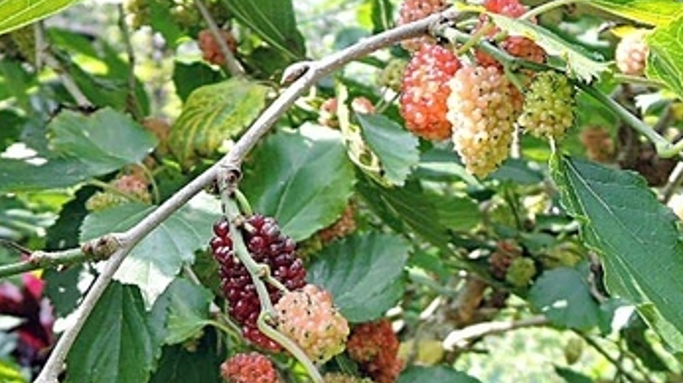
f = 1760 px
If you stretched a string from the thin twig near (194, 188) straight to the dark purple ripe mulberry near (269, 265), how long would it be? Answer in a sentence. The Euclidean distance from the thin twig near (194, 188) to the dark purple ripe mulberry near (269, 265) measures 38 mm.
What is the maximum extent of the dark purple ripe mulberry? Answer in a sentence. In real life, the dark purple ripe mulberry is about 30 mm long.
